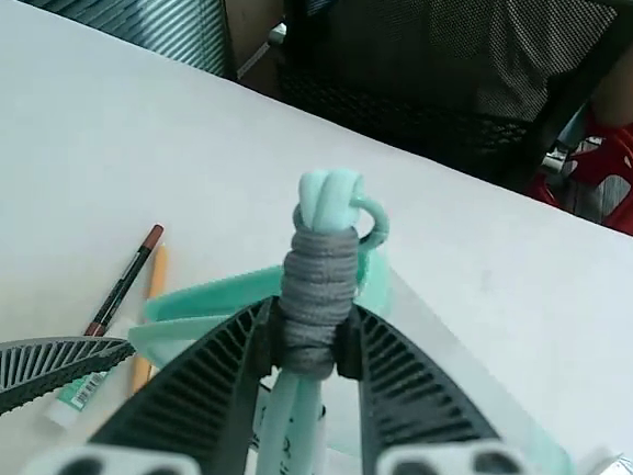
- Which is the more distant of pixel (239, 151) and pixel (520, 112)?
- Pixel (520, 112)
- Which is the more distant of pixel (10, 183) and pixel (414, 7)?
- Pixel (414, 7)
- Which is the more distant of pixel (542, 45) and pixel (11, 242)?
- Pixel (542, 45)
